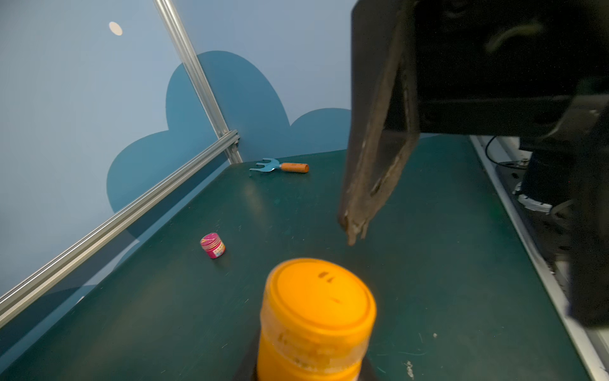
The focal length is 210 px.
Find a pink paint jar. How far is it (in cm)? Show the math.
Pixel: (212, 243)
Opposite edges: (206, 235), (219, 255)
Size in the image = sqrt((219 - 206)^2 + (255 - 235)^2) = 24 px
Actual size ≈ 4.1 cm
Depth = focal length * actual size / size in the image = 210 * 4.1 / 24 = 35.9 cm
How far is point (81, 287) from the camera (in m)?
0.418
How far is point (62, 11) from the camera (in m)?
0.401
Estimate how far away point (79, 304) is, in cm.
39.3
